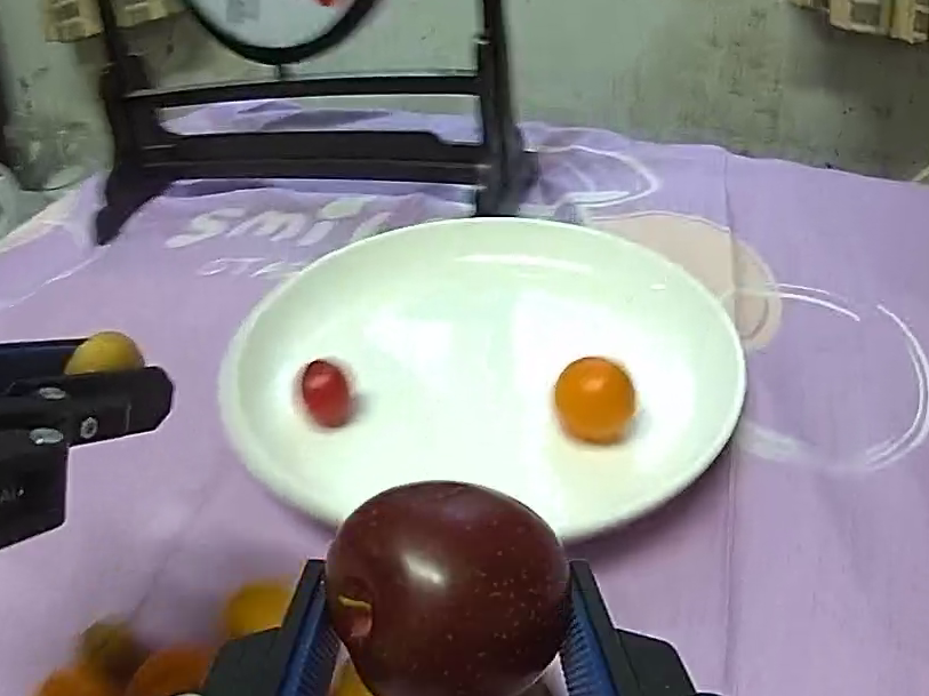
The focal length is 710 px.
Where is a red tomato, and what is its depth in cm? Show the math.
Position in the image: (321, 383)
Edge pixels: (321, 359), (329, 427)
Size in pixels = √((329 − 321)² + (427 − 359)²) = 68 px
Physical size ≈ 3.3 cm
Depth = focal length × physical size ÷ size in pixels = 710 × 3.3 ÷ 68 = 34.5 cm
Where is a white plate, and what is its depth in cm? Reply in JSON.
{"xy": [455, 327], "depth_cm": 40.2}
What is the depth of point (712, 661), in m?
0.24
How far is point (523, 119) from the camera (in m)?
1.09
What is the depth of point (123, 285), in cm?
47.7
